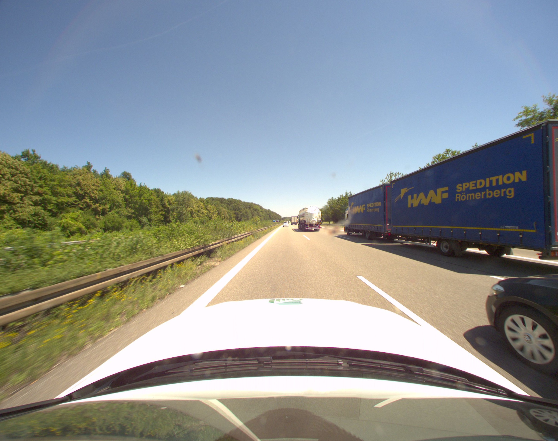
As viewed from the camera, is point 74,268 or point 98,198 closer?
point 74,268

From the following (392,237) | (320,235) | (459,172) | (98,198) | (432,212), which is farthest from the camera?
(98,198)

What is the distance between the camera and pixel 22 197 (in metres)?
29.7

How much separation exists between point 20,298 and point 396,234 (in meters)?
14.6

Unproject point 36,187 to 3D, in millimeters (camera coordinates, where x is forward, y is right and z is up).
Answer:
(30474, -35988, 4540)

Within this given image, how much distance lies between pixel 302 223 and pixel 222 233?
88.0 ft

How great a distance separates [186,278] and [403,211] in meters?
11.7

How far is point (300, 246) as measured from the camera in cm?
1250

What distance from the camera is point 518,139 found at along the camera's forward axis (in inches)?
234

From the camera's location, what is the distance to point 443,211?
870 centimetres

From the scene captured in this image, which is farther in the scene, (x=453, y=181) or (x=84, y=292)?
(x=453, y=181)

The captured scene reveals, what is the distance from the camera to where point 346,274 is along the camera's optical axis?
19.5ft

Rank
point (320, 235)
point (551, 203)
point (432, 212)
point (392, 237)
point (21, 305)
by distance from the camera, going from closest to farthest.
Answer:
point (21, 305), point (551, 203), point (432, 212), point (392, 237), point (320, 235)

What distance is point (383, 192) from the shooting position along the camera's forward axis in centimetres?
1387

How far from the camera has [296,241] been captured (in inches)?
645

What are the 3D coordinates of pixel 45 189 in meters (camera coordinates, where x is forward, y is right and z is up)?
(31.11, -35.32, 4.38)

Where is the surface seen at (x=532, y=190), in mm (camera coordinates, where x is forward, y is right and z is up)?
(5563, 6659, 747)

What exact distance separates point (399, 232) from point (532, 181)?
6834 mm

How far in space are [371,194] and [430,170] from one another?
6.44 meters

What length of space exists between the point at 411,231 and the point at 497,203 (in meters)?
4.54

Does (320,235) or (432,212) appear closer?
(432,212)

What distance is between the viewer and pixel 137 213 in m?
51.0

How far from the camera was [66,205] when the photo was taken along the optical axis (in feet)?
124
